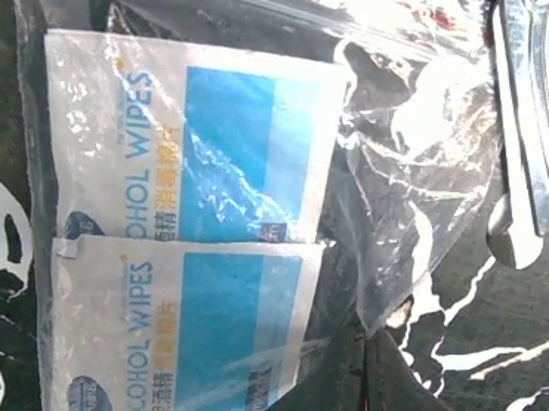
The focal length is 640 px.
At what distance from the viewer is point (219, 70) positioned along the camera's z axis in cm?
11.7

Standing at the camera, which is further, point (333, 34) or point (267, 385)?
point (267, 385)

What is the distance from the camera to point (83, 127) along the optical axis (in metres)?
0.12

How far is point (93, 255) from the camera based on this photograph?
130mm

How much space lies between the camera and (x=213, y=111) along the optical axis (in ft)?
0.39

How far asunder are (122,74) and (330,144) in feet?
0.12

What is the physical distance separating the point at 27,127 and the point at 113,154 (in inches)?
0.68

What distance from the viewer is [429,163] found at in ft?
0.41

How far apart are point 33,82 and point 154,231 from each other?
33 mm

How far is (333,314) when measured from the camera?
0.14m

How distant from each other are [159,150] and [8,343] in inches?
2.52

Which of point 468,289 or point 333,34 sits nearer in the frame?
point 333,34

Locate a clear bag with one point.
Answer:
(203,172)

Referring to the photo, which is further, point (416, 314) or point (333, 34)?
point (416, 314)

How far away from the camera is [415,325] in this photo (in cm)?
14.3

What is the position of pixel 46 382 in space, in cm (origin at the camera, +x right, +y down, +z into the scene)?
(-4.9, 3.9, 14.4)

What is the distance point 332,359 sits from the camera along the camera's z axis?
11.6 centimetres

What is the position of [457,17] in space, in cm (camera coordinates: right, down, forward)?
(3.2, -3.3, 11.2)
